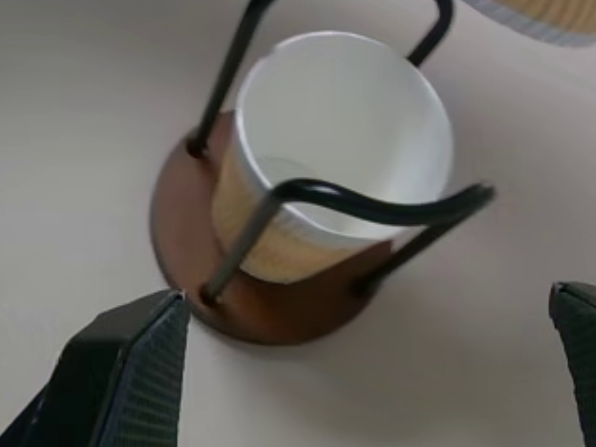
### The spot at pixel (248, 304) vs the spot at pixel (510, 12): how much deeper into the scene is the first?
0.093 m

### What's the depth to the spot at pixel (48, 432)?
0.068 m

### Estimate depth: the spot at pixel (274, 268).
0.276 m

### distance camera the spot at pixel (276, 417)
0.285 m

